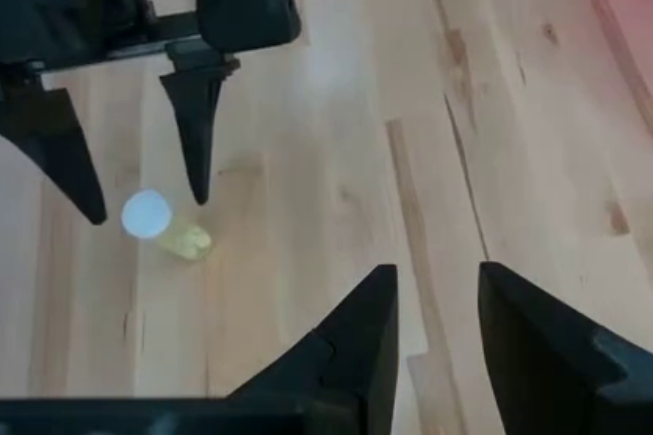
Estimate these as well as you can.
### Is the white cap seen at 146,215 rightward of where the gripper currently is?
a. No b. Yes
a

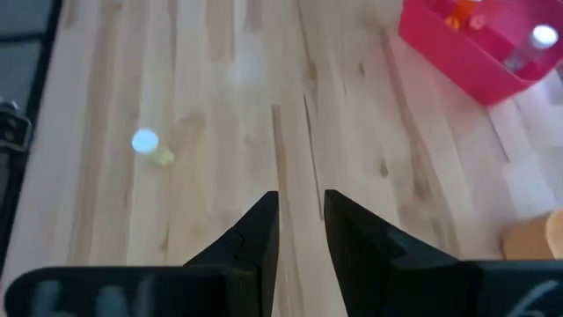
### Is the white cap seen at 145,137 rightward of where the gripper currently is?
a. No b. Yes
a

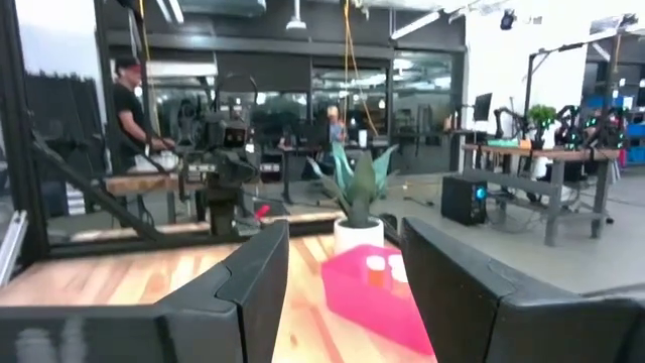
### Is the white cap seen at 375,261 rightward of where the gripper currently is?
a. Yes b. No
a

